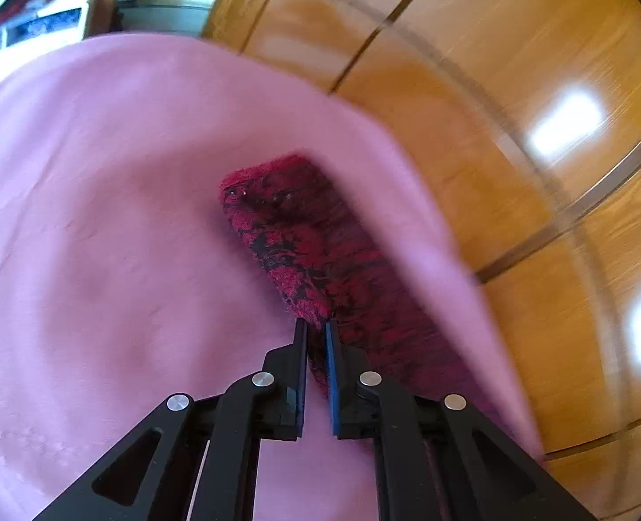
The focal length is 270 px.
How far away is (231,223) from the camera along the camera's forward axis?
5.60 inches

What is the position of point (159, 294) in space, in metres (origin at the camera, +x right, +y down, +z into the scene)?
(-0.074, 0.016, 0.110)

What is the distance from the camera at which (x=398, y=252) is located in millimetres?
207

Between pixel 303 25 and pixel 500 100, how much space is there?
412 millimetres

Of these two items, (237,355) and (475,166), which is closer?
(237,355)

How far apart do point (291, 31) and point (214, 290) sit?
0.584 metres

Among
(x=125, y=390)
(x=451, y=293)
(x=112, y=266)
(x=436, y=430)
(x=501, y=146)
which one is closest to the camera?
(x=436, y=430)

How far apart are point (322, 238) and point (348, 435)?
118mm

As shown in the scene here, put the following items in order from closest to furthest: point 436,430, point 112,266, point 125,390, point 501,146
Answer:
point 436,430, point 125,390, point 112,266, point 501,146

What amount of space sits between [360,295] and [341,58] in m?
0.433

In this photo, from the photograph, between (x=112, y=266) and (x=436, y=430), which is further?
(x=112, y=266)

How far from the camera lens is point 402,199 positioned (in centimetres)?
25.8

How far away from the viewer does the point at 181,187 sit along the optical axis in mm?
141

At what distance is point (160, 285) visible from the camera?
112 mm

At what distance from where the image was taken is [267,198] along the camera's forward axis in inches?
5.96

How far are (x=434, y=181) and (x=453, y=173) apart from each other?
0.032m

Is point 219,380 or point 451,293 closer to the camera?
point 219,380

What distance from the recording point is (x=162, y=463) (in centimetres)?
4.0

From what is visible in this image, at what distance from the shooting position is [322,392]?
0.124m

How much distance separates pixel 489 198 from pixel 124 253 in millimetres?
380

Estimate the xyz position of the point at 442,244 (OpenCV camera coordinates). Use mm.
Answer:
(124, -16, 258)

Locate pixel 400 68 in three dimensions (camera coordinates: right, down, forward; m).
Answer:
(0.122, -0.288, 0.323)

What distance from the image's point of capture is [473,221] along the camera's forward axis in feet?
1.069
